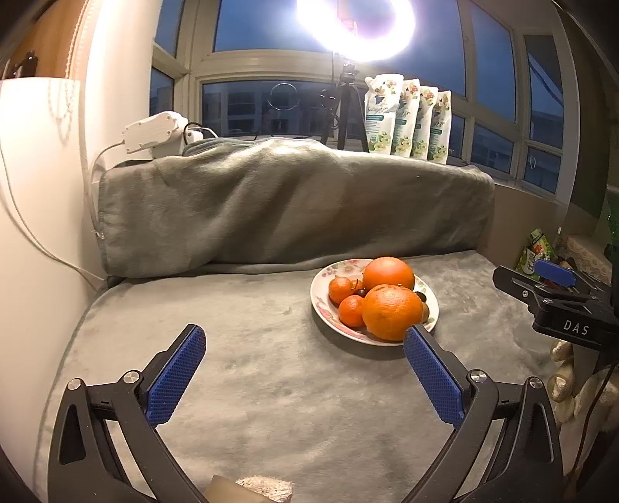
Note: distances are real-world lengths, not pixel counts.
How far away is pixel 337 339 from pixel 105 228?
0.383m

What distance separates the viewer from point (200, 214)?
328 mm

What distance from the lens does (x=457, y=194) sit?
409mm

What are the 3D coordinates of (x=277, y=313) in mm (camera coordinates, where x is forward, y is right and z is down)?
(308, -36, 75)

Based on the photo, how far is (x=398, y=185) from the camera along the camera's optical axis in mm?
376

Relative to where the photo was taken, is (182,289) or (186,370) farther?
(182,289)

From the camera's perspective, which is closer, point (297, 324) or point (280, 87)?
point (297, 324)

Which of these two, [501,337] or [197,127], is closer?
[501,337]

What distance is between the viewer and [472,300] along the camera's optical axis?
326 mm

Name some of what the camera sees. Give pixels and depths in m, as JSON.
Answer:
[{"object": "flowered plate", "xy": [318, 302], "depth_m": 0.295}]

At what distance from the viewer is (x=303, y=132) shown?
1049 mm

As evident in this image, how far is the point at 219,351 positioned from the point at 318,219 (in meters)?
0.242

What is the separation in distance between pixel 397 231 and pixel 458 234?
0.565 feet

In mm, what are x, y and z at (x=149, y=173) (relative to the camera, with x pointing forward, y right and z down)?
(293, -237, -128)

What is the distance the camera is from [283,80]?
872 mm

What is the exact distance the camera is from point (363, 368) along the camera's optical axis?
0.233 meters

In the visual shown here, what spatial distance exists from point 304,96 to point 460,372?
1.191 m

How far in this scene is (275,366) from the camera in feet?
0.774
